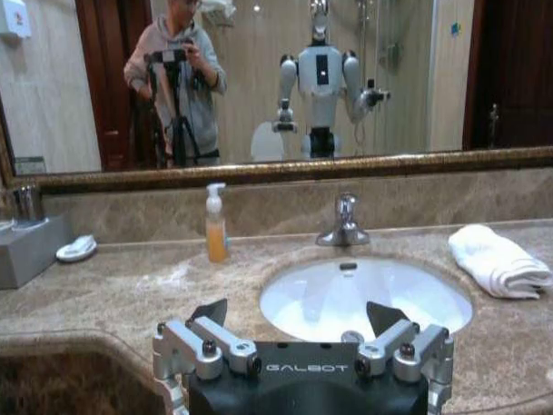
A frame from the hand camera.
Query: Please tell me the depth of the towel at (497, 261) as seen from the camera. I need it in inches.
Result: approx. 18.8 inches
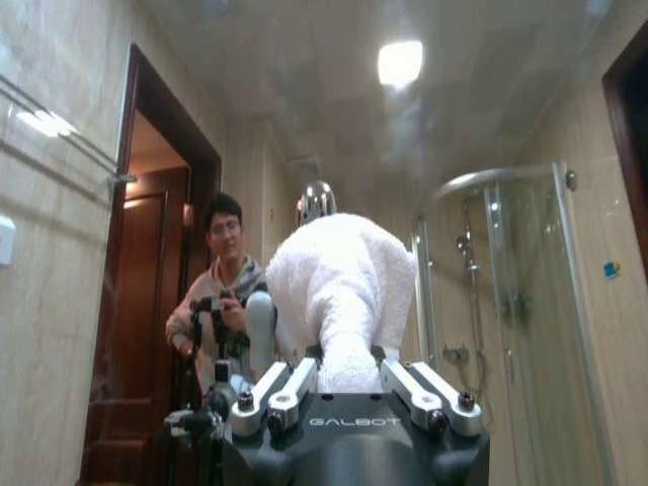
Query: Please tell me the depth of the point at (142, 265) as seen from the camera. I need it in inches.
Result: approx. 61.7 inches
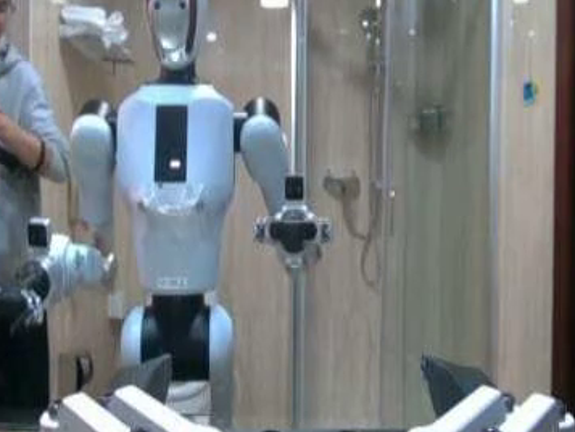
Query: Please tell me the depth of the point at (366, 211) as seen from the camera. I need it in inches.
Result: approx. 93.0 inches
